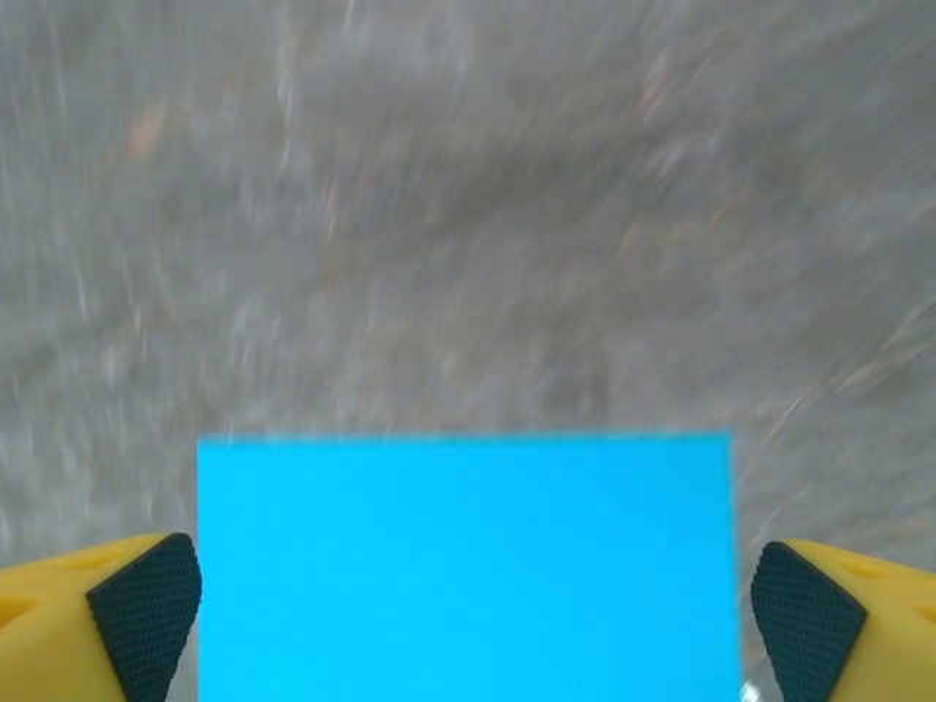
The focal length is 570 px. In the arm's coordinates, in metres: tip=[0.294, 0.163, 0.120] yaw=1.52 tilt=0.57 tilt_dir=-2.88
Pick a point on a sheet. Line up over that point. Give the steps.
Sheet: at (465, 571)
Going straight down, the gripper lands at: (533, 474)
Error right in the picture ≈ -0.023 m
Error up in the picture ≈ -0.033 m
Picture right, in the arm's axes = (cos(yaw), sin(yaw)) = (cos(1.52), sin(1.52)) = (0.051, 0.999)
Picture up, in the arm's axes = (-sin(yaw), cos(yaw)) = (-0.999, 0.051)
Move = error right × picture right + error up × picture up = -0.023 × (0.051, 0.999) + (-0.033) × (-0.999, 0.051) = (0.032, -0.025) m
Goal = tip + move = (0.294, 0.163) + (0.032, -0.025) = (0.326, 0.138) m
Length of the move = √(0.032² + (-0.025)²) = 0.041 m
Already lined up (within 0.02 m)? 0.041 ≥ 0.02, so no
